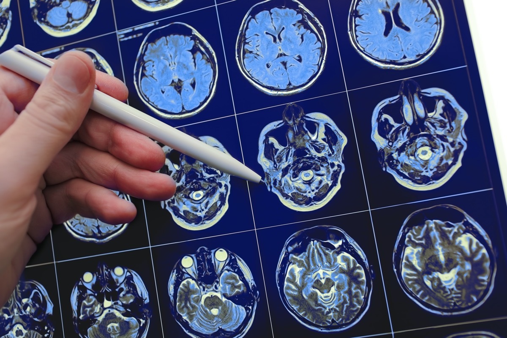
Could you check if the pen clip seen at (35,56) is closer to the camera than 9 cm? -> Nope
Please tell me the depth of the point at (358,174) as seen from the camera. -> 22.2 cm
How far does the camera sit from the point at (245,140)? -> 23.0 cm
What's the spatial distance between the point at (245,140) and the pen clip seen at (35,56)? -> 10.0 cm
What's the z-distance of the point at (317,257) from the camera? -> 22.4 cm
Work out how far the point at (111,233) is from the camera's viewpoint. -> 23.9 cm
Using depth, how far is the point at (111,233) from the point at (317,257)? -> 10.2 cm
